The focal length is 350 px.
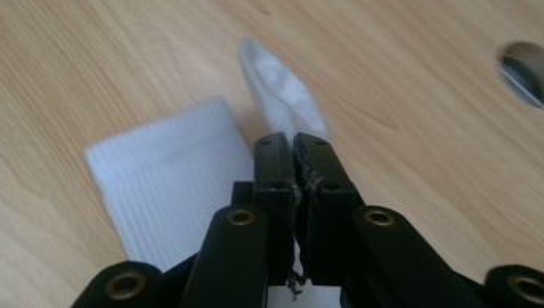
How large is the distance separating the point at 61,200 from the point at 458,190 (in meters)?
0.199

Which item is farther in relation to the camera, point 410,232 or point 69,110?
point 69,110

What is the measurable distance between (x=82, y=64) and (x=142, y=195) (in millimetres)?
77

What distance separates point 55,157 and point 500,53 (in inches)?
10.57

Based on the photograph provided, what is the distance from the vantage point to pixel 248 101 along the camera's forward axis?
0.604 ft

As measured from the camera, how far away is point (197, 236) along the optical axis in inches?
6.17

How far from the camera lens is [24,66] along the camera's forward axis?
0.544ft

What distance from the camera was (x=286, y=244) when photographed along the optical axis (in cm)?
7.8

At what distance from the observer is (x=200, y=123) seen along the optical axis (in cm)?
17.3

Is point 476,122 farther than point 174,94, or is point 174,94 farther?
point 476,122

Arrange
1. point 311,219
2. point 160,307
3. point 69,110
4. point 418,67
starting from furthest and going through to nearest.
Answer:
point 418,67
point 69,110
point 311,219
point 160,307

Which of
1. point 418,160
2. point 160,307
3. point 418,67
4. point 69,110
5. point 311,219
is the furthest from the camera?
point 418,67

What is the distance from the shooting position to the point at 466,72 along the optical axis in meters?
0.219

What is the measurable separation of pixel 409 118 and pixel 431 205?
0.162 feet

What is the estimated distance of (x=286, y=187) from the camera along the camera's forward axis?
3.08 inches

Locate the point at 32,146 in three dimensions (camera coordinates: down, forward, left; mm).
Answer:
(-4, 155, 111)

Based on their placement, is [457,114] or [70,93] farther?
[457,114]

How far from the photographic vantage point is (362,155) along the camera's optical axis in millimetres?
187

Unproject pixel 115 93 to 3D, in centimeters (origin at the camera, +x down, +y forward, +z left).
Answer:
(-3.1, 17.1, 7.9)

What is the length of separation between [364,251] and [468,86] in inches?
7.49

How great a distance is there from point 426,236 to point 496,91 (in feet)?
0.355

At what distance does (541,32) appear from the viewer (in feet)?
0.799

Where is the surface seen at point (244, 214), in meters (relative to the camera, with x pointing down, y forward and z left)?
(0.013, 0.074, 0.006)
